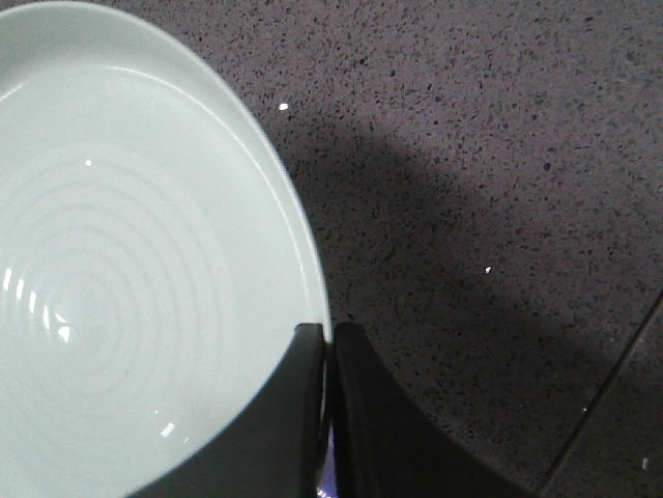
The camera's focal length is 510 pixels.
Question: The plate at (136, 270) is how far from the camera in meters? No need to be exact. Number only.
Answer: 0.15

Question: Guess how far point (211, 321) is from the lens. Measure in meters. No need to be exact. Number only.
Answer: 0.14

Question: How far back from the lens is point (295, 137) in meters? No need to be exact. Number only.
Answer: 0.27

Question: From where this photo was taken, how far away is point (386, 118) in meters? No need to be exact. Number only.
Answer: 0.26

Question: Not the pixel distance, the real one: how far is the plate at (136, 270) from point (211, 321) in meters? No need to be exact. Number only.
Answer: 0.03

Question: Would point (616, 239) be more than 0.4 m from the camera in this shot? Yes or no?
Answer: No

